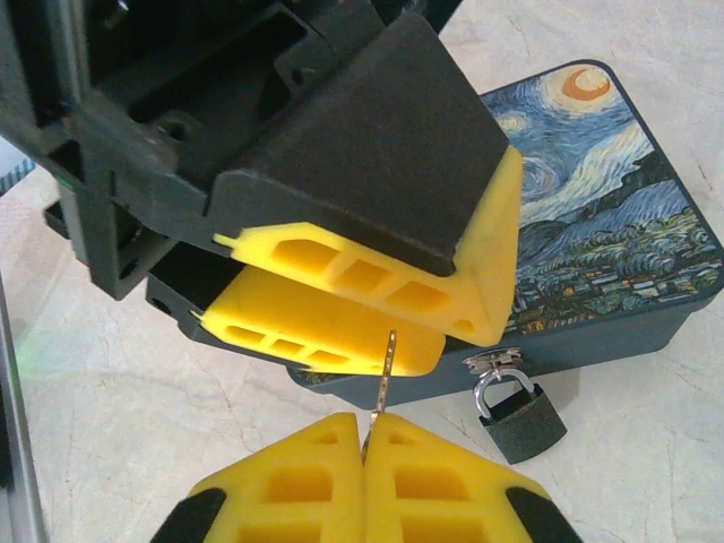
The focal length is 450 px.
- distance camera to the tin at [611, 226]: 0.172 m
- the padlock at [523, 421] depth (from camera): 0.197 m
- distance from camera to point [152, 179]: 0.061 m
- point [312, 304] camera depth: 0.115 m
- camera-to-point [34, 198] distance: 0.491 m
